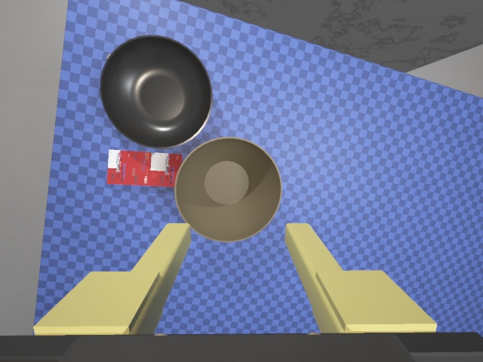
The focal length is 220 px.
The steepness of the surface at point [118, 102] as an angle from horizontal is 42 degrees.
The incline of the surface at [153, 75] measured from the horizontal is 2 degrees.
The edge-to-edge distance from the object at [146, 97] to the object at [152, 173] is 3 centimetres.
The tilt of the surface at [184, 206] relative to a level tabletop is 70 degrees.
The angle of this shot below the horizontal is 78 degrees.
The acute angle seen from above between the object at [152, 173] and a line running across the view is 4 degrees.
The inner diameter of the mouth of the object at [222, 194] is 18 centimetres.
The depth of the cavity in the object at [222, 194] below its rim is 8 centimetres.
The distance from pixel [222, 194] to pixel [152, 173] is 14 centimetres.
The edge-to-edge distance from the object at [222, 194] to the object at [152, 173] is 3 centimetres.
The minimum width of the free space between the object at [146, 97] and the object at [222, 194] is 3 centimetres.
